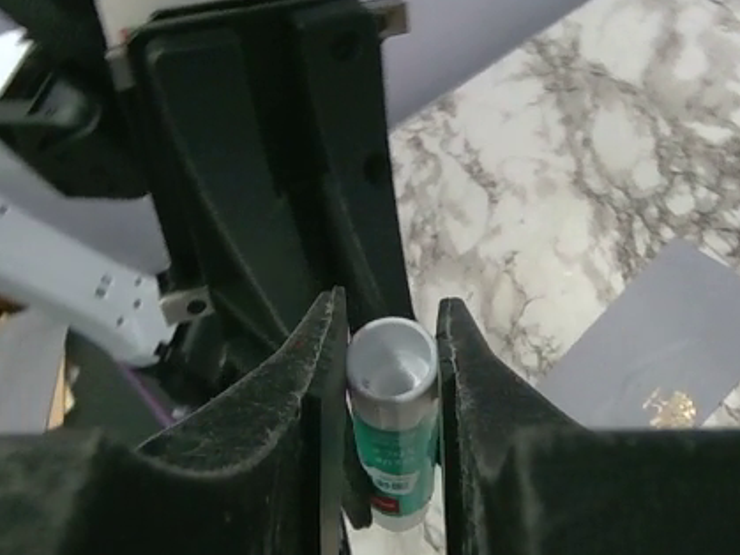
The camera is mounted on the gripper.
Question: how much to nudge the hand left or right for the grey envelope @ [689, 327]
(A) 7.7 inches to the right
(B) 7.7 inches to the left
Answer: A

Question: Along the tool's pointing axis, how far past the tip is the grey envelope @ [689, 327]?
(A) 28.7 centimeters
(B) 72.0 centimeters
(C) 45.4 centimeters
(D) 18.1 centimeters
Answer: D

